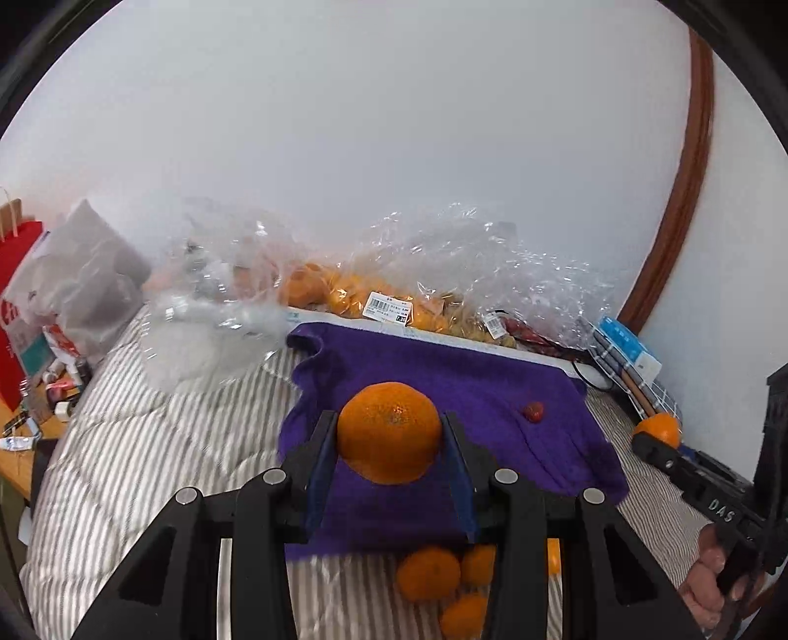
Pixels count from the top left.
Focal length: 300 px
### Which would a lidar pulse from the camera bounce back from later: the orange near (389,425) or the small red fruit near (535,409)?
the small red fruit

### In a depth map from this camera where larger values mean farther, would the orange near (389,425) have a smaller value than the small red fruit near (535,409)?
yes

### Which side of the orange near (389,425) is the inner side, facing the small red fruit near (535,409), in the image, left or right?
right

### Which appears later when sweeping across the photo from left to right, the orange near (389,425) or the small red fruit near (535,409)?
the small red fruit

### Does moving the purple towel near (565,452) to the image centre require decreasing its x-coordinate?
yes

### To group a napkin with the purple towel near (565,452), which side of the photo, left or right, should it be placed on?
right

